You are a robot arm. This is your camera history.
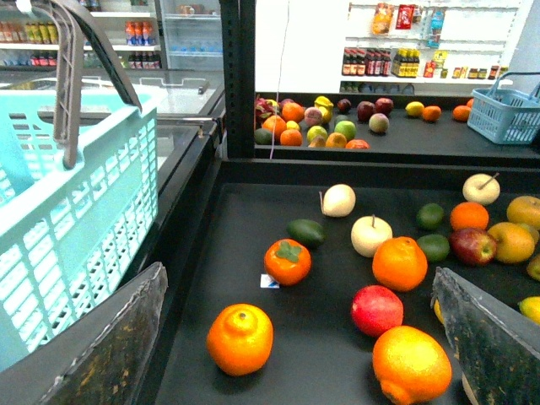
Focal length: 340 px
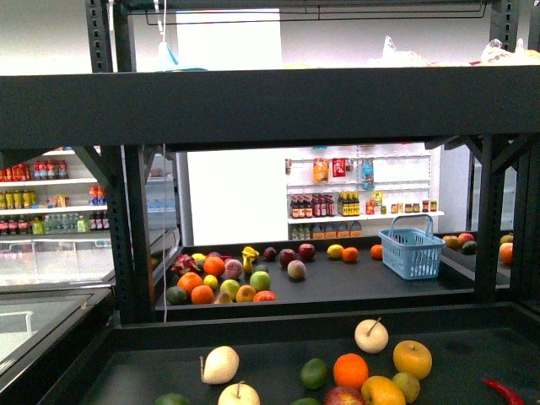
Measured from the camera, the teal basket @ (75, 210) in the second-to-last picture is 266 millimeters away.
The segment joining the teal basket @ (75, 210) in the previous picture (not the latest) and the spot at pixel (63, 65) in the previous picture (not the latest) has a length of 108 millimeters.
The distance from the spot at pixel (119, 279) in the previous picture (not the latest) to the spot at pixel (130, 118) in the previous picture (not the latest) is 179 millimeters.
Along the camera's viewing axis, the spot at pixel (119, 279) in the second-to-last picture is 379 millimeters out.
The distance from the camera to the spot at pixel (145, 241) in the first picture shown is 471 millimeters.
